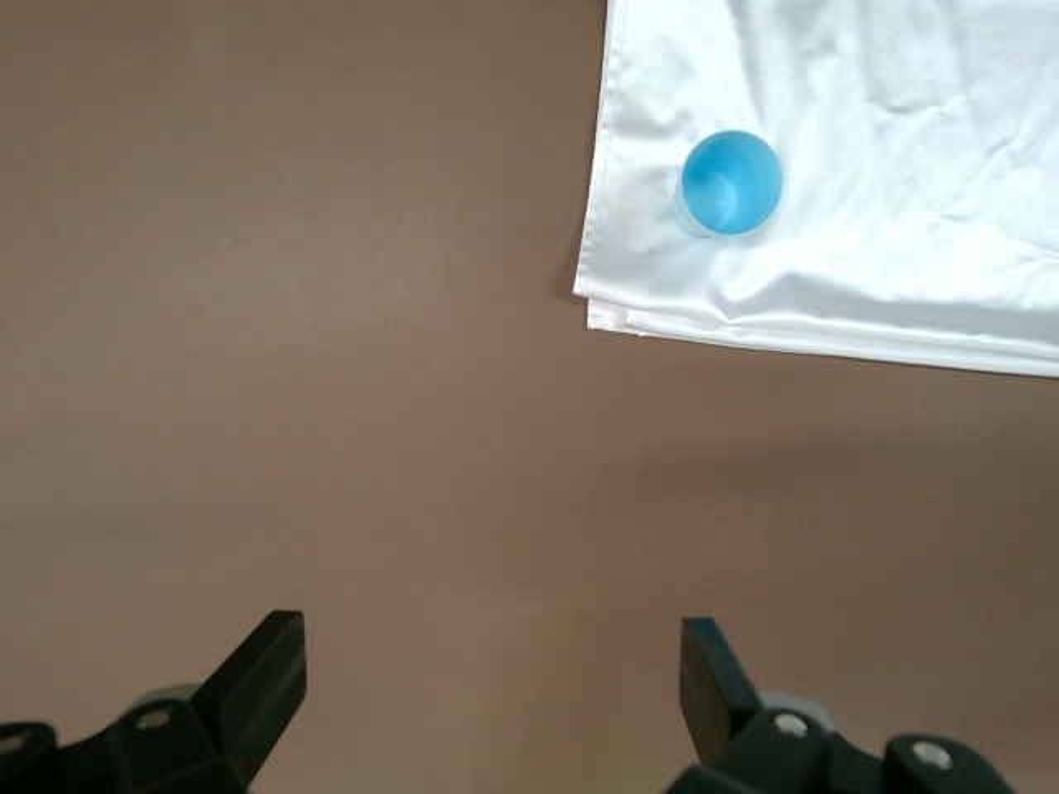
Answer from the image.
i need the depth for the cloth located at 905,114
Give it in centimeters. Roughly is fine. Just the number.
54
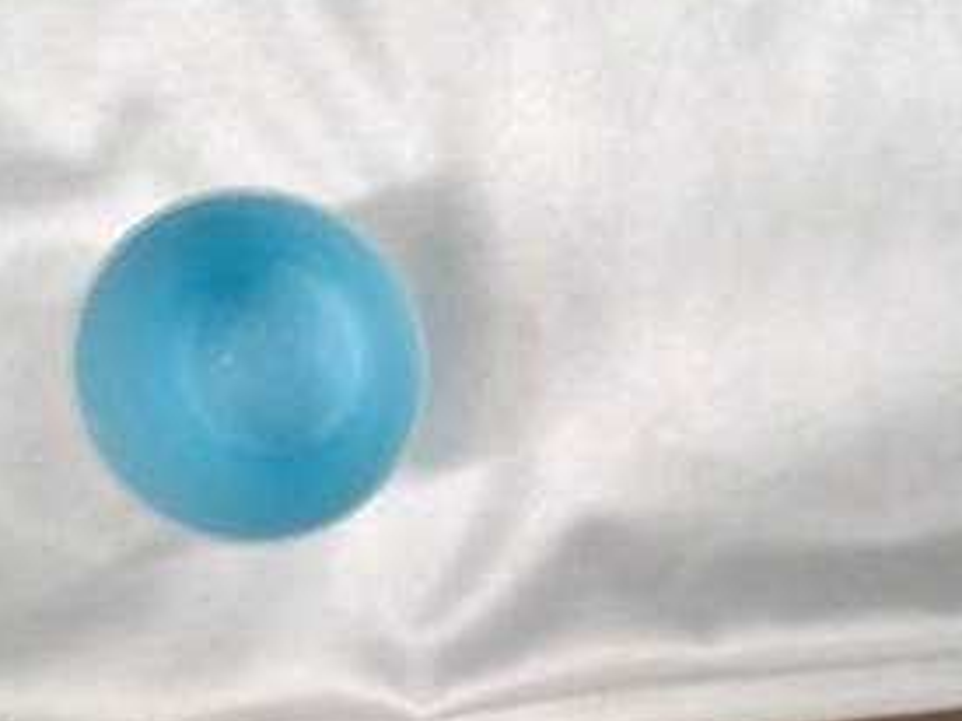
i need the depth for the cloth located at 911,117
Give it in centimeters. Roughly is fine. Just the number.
36
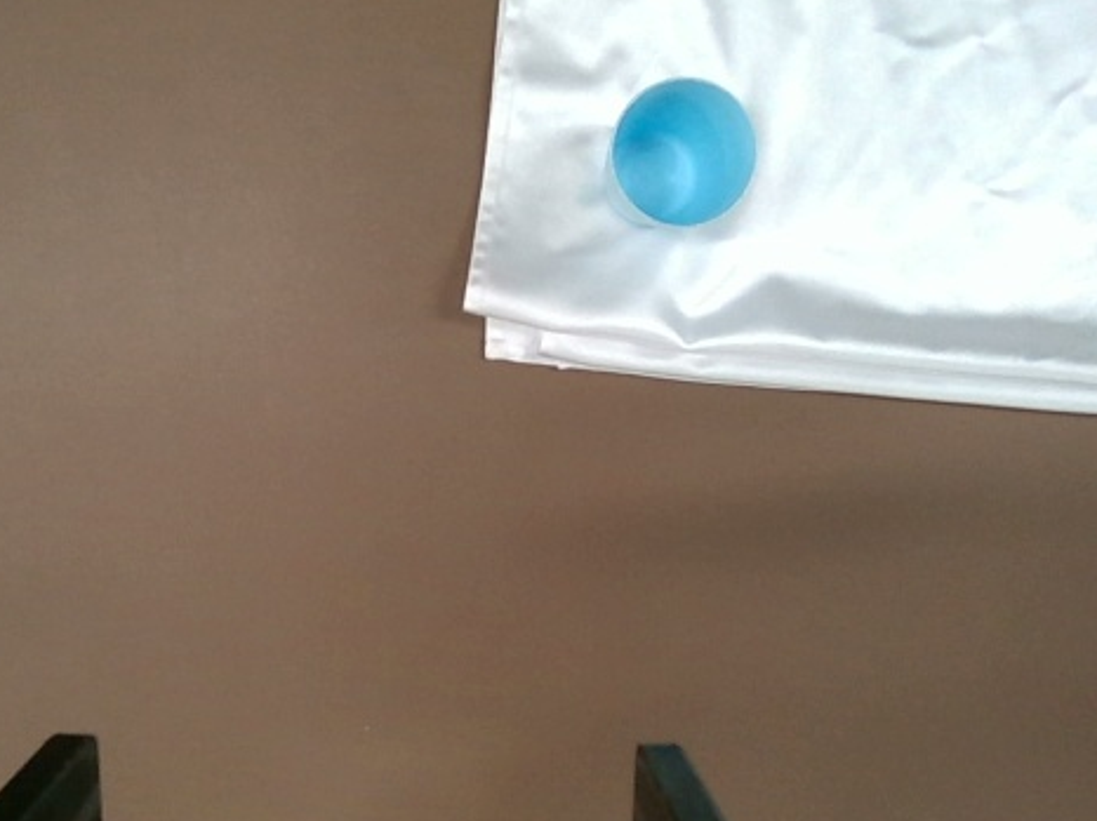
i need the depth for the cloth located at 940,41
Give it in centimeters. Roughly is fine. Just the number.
53
